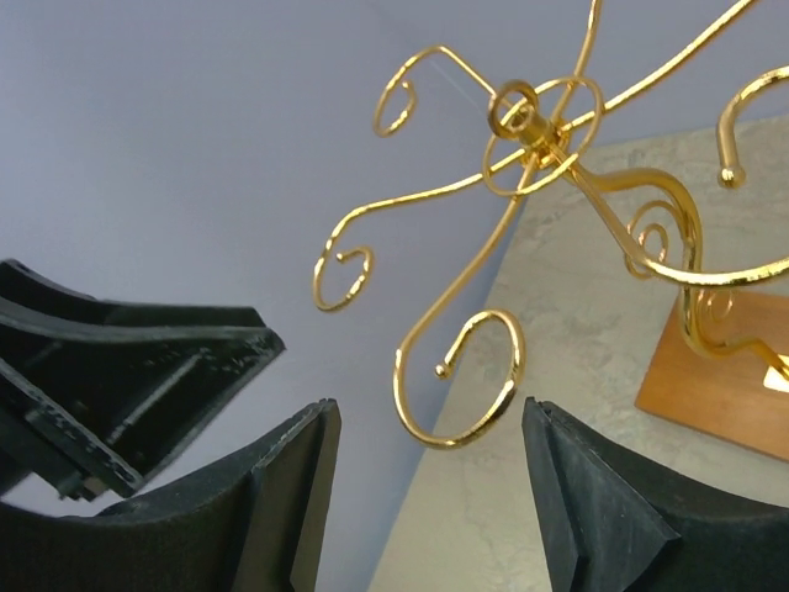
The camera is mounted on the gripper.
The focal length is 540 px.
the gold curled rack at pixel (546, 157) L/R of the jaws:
right
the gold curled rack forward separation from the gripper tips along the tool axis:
4.0in
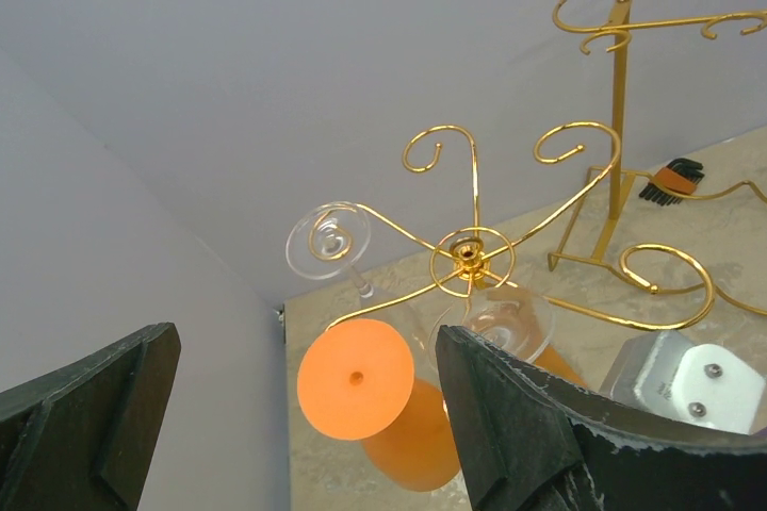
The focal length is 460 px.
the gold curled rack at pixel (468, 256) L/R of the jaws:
right
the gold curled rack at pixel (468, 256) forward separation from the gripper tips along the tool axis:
5.0in
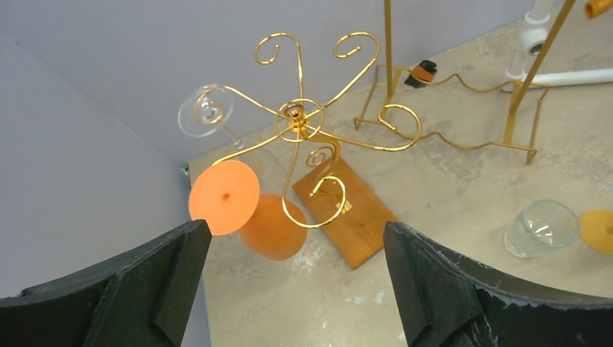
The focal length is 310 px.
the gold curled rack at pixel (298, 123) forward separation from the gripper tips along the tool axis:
7.6in
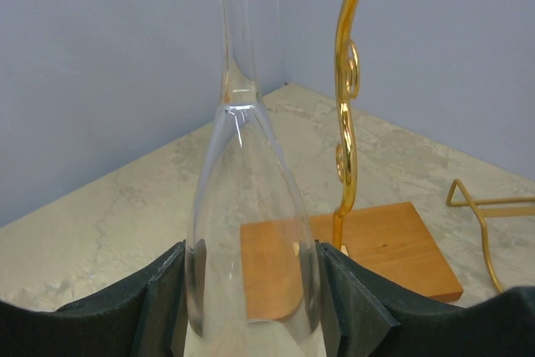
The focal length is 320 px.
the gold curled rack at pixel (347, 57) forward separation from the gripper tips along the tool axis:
4.9in
